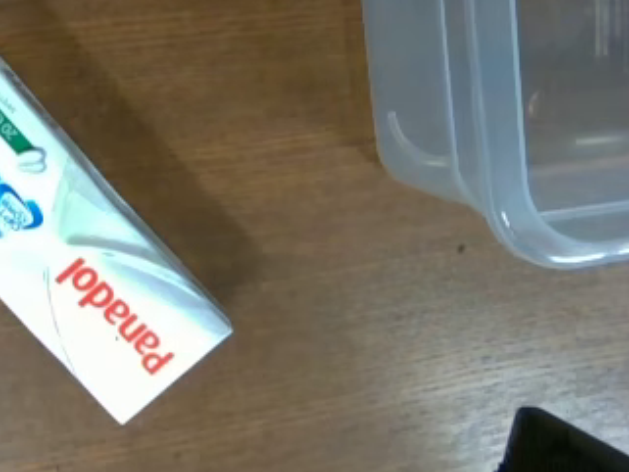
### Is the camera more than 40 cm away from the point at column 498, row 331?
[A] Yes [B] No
B

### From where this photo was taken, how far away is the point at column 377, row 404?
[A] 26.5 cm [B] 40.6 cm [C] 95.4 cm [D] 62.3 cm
A

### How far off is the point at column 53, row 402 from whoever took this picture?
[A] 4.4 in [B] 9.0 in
B

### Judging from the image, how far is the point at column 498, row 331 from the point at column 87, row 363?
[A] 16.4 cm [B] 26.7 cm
A

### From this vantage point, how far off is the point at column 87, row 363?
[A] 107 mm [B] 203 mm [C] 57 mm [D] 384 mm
B

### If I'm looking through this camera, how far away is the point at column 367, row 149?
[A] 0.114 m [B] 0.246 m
B

